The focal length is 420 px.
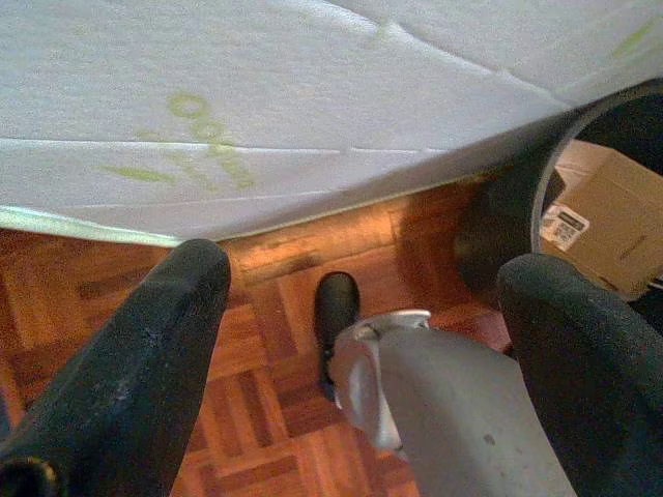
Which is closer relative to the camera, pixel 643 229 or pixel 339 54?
pixel 339 54

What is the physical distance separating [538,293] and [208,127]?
15.2 cm

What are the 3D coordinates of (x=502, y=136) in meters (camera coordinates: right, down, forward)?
(0.163, -0.106, 0.391)

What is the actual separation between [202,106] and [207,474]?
65.5 centimetres

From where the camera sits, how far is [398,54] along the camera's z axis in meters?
0.16

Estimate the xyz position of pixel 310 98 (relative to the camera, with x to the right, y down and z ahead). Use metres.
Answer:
(-0.009, -0.065, 0.181)

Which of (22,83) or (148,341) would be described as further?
(22,83)

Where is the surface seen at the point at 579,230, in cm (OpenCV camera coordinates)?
(31.1, -2.2, 51.5)

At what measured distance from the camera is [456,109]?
259 mm

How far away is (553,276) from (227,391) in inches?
25.17

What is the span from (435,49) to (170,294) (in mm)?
149

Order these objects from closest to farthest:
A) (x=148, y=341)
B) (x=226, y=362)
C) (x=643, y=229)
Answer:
(x=148, y=341) < (x=643, y=229) < (x=226, y=362)

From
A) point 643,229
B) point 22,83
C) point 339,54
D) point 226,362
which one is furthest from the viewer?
point 226,362

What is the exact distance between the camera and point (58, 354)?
63.7 centimetres

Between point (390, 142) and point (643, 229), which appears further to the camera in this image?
point (643, 229)

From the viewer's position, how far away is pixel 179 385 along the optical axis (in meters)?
0.07

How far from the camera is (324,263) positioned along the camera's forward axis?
65.6 centimetres

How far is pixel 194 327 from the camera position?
0.08m

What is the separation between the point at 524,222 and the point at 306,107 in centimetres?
29.6

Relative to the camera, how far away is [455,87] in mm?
220

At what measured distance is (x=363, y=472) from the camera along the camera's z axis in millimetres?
656

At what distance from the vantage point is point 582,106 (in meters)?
0.36
